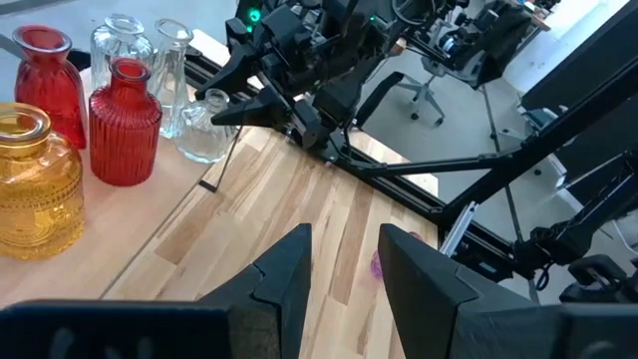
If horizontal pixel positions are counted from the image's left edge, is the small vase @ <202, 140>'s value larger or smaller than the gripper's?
smaller
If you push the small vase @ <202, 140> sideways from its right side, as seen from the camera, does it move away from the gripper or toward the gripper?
away from the gripper
